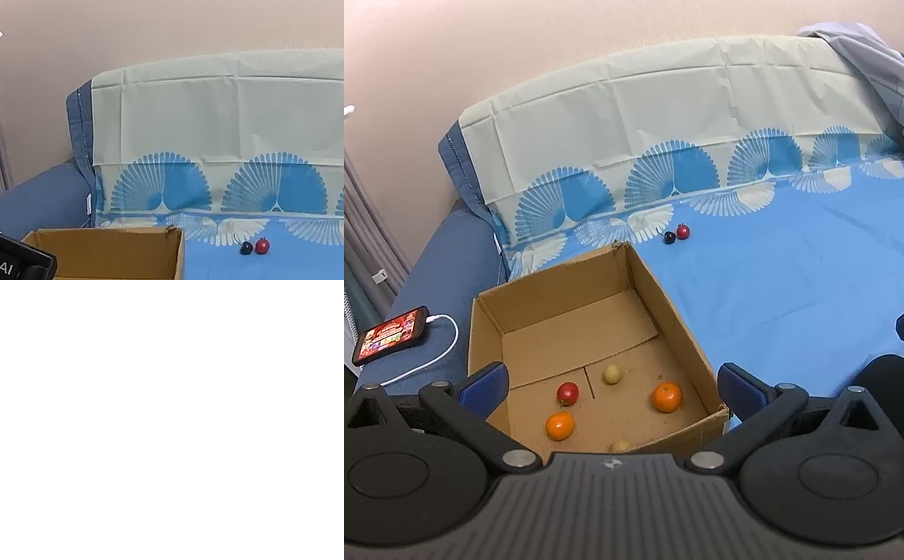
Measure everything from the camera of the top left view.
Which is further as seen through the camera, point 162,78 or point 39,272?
point 162,78

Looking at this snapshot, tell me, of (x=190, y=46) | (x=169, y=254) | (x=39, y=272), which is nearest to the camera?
(x=39, y=272)

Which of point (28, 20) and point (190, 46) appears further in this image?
point (28, 20)

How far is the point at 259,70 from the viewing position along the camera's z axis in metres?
0.877

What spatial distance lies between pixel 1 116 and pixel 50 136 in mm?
243

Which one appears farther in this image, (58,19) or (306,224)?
(58,19)

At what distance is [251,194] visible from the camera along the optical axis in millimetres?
867

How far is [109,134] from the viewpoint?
0.957 meters

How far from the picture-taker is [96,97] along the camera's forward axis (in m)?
0.978

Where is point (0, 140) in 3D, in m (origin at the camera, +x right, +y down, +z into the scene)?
(-0.663, -0.023, 1.252)

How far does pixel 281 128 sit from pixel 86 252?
55.5cm

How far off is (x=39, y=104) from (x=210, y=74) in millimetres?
658

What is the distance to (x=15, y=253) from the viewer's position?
11.2 cm

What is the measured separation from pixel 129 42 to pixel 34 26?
382mm

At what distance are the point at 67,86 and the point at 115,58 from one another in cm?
20.2

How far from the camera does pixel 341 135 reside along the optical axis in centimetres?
82.1

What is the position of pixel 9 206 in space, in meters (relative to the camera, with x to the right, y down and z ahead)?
(-0.348, 0.131, 0.682)

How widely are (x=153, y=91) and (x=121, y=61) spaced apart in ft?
0.817

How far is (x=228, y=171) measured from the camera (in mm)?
881

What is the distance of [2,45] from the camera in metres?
1.216

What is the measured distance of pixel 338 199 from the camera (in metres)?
0.816

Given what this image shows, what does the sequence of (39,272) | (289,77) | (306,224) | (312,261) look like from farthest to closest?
1. (289,77)
2. (306,224)
3. (312,261)
4. (39,272)

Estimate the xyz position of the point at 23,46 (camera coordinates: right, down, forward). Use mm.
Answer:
(-542, -367, 1196)
